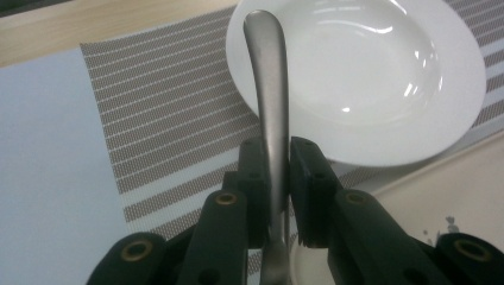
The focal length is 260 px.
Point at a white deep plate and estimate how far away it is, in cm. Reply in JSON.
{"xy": [388, 82], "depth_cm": 23.0}
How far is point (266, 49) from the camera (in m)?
0.094
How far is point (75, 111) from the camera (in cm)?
21.8
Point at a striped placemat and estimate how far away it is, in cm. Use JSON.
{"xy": [178, 120], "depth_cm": 21.8}
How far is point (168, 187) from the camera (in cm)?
19.6
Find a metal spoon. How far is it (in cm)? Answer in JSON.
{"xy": [262, 25], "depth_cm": 9.7}
